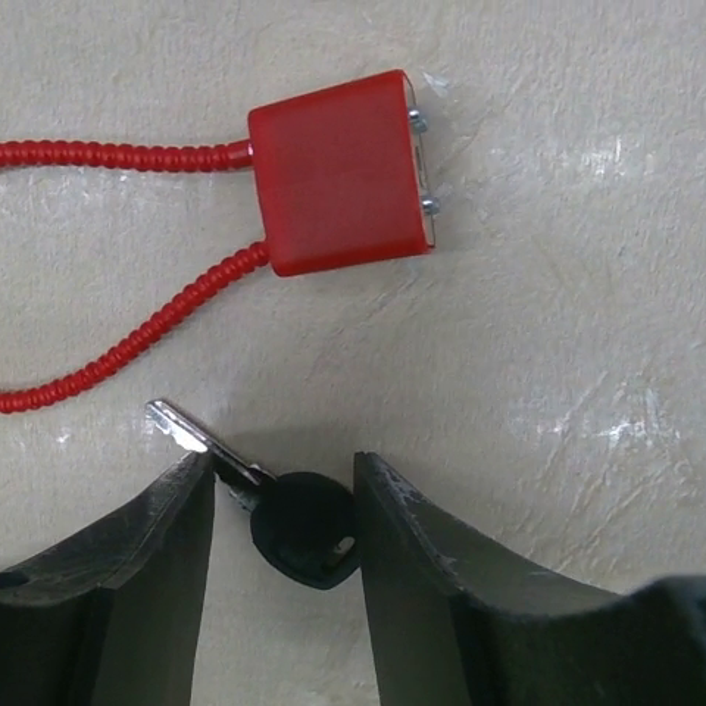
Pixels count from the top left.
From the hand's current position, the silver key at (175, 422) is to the left.
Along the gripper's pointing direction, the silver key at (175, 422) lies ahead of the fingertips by 1.4 centimeters.
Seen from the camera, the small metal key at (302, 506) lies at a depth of 15.1 centimeters.
